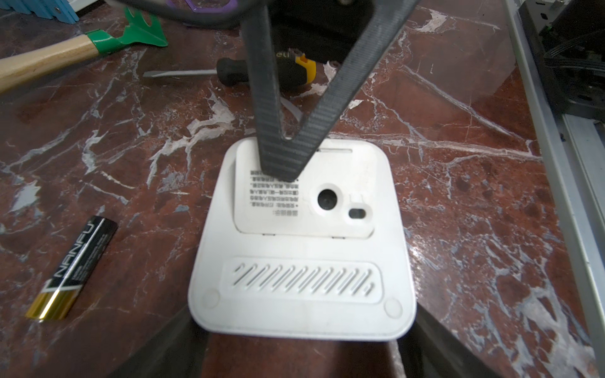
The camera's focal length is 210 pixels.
- Sweeping a vertical line from the image's left edge toward its right, would it reach the battery near column 73, row 271 before the alarm?
- Yes.
- Suppose the picture is shown in a mirror. Does the battery near column 73, row 271 then appear on the right?
- Yes.
